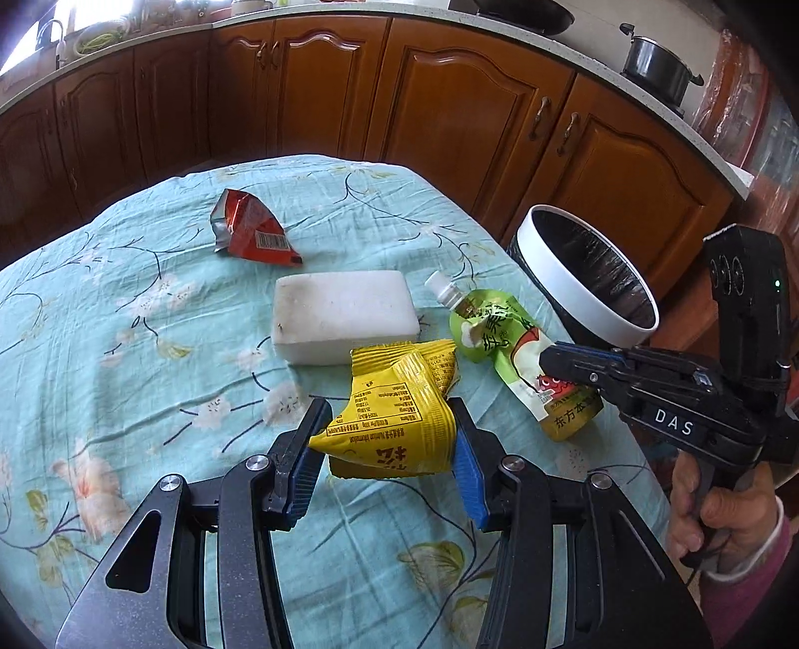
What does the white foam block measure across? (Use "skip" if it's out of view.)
Around 2.2 in.

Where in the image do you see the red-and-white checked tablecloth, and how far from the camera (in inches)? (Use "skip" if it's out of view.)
skip

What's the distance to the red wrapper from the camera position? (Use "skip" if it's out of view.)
Around 7.8 in.

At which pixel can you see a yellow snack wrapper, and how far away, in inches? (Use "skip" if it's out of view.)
column 399, row 414, 3.9 in

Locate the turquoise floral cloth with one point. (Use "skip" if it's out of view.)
column 125, row 309

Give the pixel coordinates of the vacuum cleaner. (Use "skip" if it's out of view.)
skip

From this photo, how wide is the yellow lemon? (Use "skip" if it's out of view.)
skip

